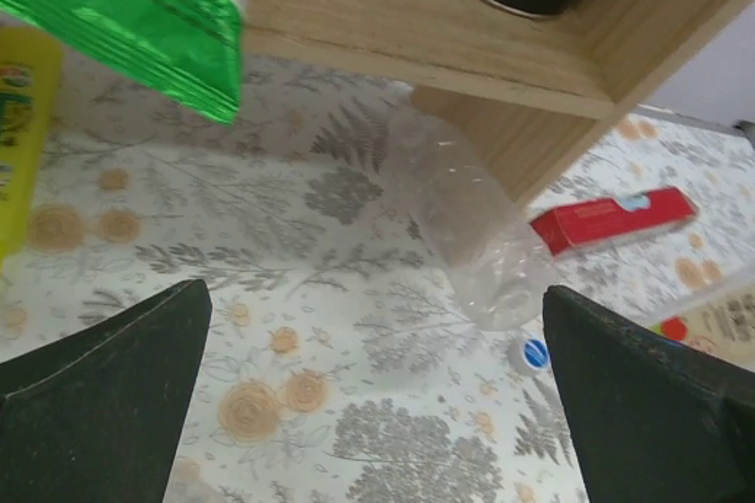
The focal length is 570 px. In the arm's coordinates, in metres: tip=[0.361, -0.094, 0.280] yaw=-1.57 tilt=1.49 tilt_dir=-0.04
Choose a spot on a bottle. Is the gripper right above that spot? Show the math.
Bottle: pixel (8, 122)
Spot straight below the gripper: (207, 481)
Gap right in the image: about -0.172 m
Gap up in the image: about 0.200 m
Image right, in the arm's axes = (cos(yaw), sin(yaw)) = (cos(-1.57), sin(-1.57)) = (0.001, -1.000)
Image up, in the arm's axes = (-sin(yaw), cos(yaw)) = (1.000, 0.001)
Move = gap right * image right + gap up * image up = -0.172 * (0.001, -1.000) + 0.200 * (1.000, 0.001) = (0.200, 0.172) m
Target = tip + move = (0.361, -0.094) + (0.200, 0.172) = (0.561, 0.078) m
Distance to move = sqrt(0.200^2 + 0.172^2) = 0.264 m
Lined up (within 0.02 m)? 0.264 >= 0.02, so no
